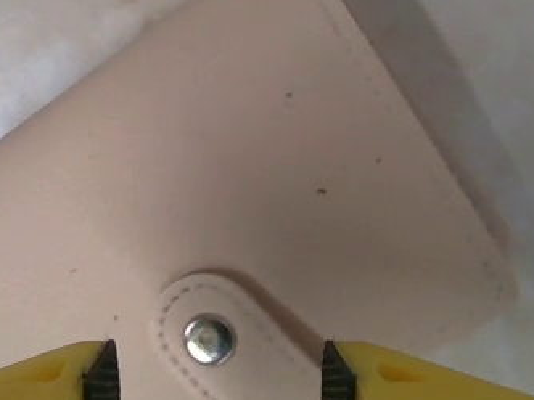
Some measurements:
As shown by the wrist cam, the gripper reaches the tan card holder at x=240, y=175 in aim by moving up.
Taken left-right from the claw, the tan card holder is located 0.4 centimetres to the right.
In this image, the depth of the tan card holder is roughly 11.3 centimetres.
